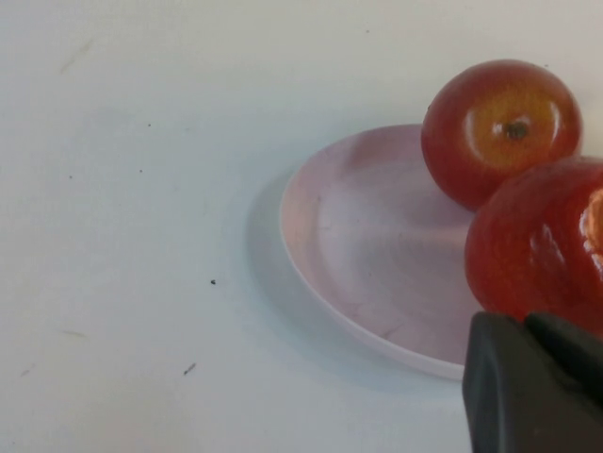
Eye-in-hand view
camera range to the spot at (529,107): 26.7cm
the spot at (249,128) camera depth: 38.9cm
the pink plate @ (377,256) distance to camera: 29.5cm
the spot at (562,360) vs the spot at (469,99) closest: the spot at (562,360)
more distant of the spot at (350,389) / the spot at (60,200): the spot at (60,200)
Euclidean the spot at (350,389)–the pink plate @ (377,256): 8.1cm
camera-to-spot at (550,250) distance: 21.3cm
